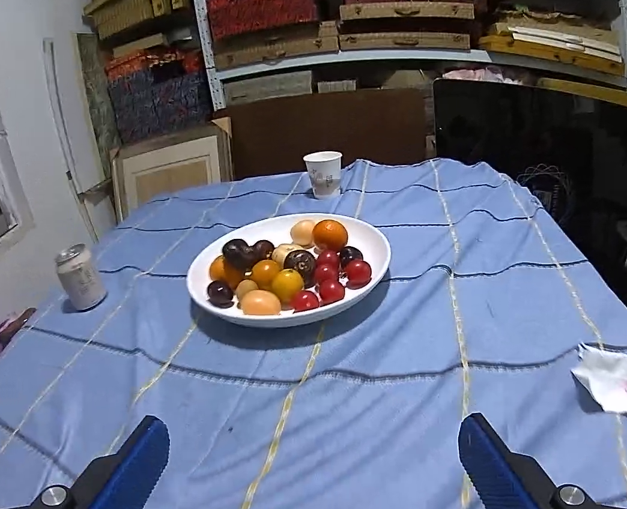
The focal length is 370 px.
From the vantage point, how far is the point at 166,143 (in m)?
1.560

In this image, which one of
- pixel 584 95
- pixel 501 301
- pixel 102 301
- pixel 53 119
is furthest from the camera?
pixel 53 119

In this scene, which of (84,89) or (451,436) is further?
(84,89)

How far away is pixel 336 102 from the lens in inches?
56.96

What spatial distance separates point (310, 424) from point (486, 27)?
1686mm

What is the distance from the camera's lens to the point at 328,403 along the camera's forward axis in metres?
0.293

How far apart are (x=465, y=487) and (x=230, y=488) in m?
0.170

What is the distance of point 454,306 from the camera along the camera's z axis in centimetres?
38.8

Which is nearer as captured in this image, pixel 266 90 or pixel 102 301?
pixel 102 301

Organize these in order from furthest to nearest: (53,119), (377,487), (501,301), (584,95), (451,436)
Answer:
(53,119) → (584,95) → (501,301) → (451,436) → (377,487)

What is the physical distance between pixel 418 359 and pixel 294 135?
135.1 cm

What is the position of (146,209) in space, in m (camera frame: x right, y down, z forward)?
(-0.405, -0.122, 0.837)

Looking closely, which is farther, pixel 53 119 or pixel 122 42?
pixel 122 42

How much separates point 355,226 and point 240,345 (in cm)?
24.2

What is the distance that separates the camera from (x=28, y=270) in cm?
121.1

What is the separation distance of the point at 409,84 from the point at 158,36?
1.236m

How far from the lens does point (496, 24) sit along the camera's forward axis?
120.1cm

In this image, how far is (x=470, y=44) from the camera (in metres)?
1.266

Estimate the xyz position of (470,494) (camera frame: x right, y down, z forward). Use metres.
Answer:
(0.107, 0.156, 0.192)

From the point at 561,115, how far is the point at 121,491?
5.460 feet

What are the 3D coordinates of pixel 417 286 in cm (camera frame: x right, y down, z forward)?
(12.0, 3.4, 41.6)

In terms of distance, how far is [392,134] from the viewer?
1452 mm

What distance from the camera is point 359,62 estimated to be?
1.437m
